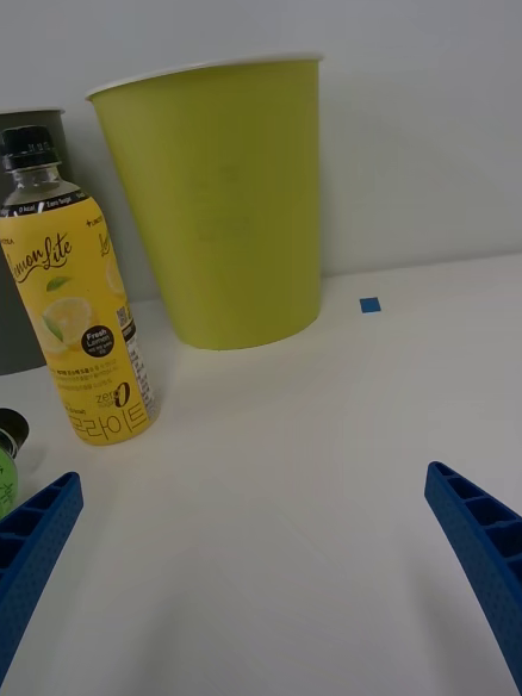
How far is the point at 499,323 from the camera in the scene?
40.8 centimetres

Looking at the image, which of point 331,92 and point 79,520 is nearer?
point 79,520

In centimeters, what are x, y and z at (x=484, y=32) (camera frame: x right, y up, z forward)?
(22.3, 31.6, 46.4)

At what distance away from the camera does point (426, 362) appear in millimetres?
369

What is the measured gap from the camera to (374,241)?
1.852 feet

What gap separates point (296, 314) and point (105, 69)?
0.33 metres

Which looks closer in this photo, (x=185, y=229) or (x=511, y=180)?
(x=185, y=229)

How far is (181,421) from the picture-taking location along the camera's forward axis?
1.136ft

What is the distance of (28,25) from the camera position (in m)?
0.47

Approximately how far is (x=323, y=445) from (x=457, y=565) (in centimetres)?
10.7

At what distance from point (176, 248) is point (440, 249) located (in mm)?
337

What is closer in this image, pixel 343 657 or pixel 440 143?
pixel 343 657

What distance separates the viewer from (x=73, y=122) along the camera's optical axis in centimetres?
51.2

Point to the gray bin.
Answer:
[1,272]

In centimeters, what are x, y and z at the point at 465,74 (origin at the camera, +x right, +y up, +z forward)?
(21.2, 28.4, 48.1)

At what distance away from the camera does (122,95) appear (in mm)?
335

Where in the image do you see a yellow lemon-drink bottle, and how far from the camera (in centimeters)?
(78, 302), 28.4 centimeters

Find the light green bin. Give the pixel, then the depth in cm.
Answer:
(227, 203), 36.9 cm

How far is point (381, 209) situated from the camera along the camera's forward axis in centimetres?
54.7

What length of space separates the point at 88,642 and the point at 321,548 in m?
0.11
